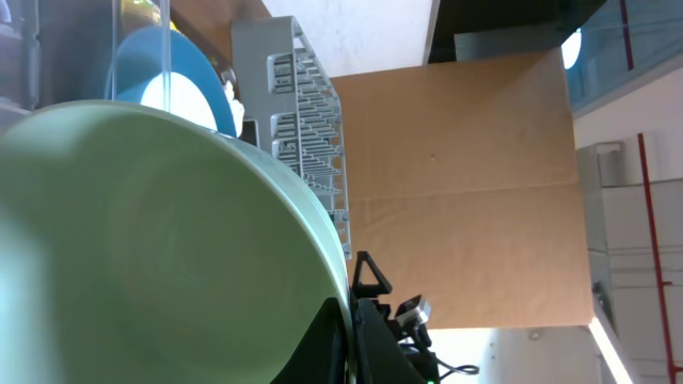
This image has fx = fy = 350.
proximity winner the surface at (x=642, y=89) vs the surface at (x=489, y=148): surface at (x=489, y=148)
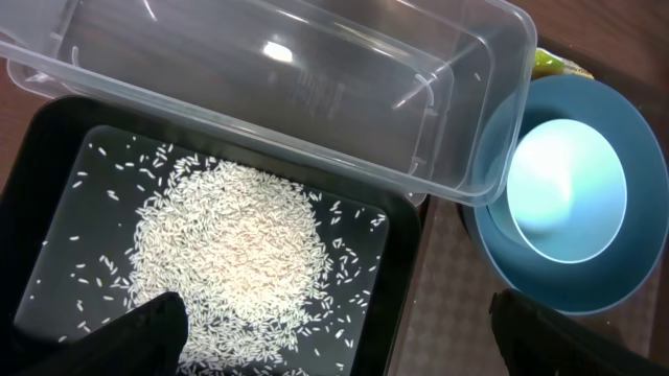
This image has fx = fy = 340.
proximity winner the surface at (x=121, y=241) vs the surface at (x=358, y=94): surface at (x=121, y=241)
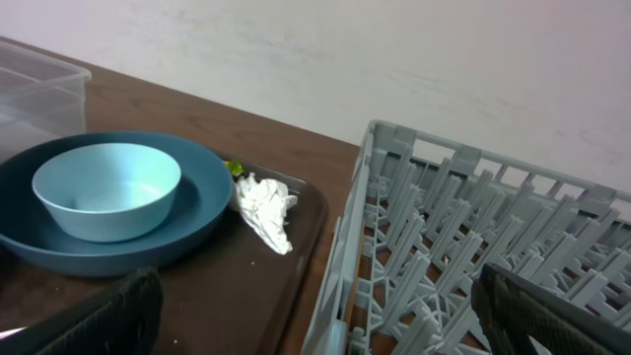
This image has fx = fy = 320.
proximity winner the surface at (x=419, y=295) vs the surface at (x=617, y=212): surface at (x=419, y=295)
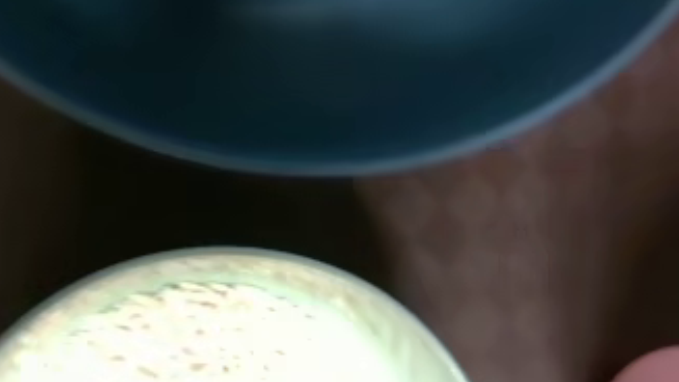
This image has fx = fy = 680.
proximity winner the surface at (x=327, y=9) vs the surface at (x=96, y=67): surface at (x=96, y=67)
